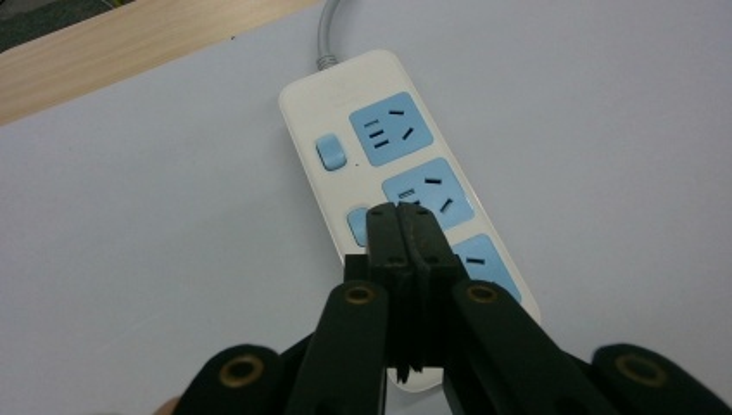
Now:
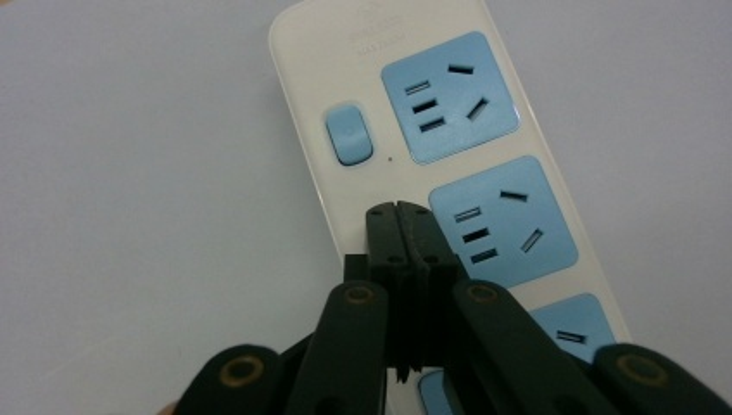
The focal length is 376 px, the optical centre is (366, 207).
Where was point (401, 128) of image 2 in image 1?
[362, 147]
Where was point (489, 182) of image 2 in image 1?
[418, 174]
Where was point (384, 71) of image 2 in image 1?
[350, 116]
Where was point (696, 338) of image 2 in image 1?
[569, 276]
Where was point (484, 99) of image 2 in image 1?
[411, 128]
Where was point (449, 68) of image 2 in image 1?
[389, 112]
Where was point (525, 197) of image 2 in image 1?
[440, 182]
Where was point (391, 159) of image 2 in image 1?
[357, 165]
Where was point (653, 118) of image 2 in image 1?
[524, 141]
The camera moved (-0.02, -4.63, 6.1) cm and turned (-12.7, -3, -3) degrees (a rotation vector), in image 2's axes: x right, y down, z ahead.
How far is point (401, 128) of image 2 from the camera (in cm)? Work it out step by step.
Match in image 1: (362, 147)
Lens distortion: small
With the camera's turn undone = (362, 147) rotated by (12.7, 3, 3) degrees = (388, 57)
Disparity in y = 57 - 128 = -71 px
Pixels from centre = 57 - 207 = -150 px
Depth = (focal length * move down - pixels from centre * move ahead) / disparity = (376 * (-4.63) - (-150) * 6.1) / (-71) = (-1740.88 - (-915)) / (-71) = -825.88 / (-71) = 11.6 cm
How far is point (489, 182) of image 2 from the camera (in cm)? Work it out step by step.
Match in image 1: (418, 174)
Lens distortion: small
With the camera's turn undone = (418, 174) rotated by (12.7, 3, 3) degrees = (445, 90)
Disparity in y = 90 - 182 = -92 px
Pixels from centre = 90 - 207 = -117 px
Depth = (focal length * move down - pixels from centre * move ahead) / disparity = (376 * (-4.63) - (-117) * 6.1) / (-92) = (-1740.88 - (-713.7)) / (-92) = -1027.18 / (-92) = 11.2 cm
